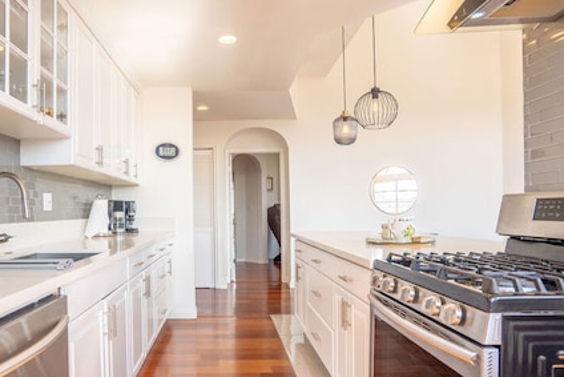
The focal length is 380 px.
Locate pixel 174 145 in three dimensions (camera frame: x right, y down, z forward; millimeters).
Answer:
(-1139, -443, 3948)

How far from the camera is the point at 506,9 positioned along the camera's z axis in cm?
158

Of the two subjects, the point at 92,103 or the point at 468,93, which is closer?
the point at 92,103

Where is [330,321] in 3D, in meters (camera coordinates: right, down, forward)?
(0.27, 0.77, 2.25)

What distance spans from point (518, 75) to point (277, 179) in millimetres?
4376

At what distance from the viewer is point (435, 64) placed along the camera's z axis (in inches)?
250

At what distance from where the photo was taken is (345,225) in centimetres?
595

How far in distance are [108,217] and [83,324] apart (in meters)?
1.90

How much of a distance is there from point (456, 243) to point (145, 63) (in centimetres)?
273

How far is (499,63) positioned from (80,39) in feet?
20.2

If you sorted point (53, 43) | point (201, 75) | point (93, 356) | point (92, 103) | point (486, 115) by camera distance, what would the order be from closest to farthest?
point (93, 356) < point (53, 43) < point (92, 103) < point (201, 75) < point (486, 115)

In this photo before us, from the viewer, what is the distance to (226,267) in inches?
225

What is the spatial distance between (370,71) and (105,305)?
5501mm

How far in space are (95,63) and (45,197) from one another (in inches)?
37.8

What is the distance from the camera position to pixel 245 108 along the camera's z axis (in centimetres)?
511

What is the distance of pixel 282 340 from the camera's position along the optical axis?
3.24 m

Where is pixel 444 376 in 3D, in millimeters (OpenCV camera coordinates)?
(441, 521, 1109)

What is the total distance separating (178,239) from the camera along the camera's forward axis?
12.8 feet

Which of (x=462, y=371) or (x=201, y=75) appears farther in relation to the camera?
(x=201, y=75)

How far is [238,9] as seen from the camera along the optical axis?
2.52 meters

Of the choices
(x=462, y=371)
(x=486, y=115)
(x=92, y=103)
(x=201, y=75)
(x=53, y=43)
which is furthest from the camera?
(x=486, y=115)

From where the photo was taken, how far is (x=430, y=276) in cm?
122

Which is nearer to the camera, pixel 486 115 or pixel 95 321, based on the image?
pixel 95 321
